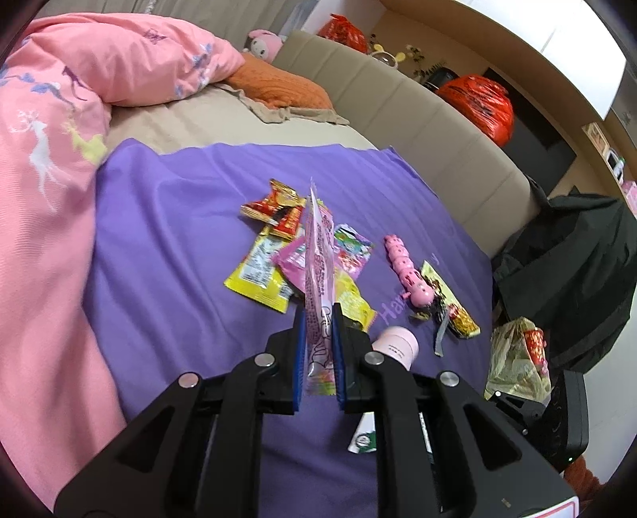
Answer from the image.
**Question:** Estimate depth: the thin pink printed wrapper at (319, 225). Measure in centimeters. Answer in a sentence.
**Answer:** Relative to the camera, the thin pink printed wrapper at (319, 225) sits at a depth of 12.4 cm.

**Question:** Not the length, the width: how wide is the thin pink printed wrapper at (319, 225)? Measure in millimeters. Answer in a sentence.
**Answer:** Edge to edge, the thin pink printed wrapper at (319, 225) spans 15 mm.

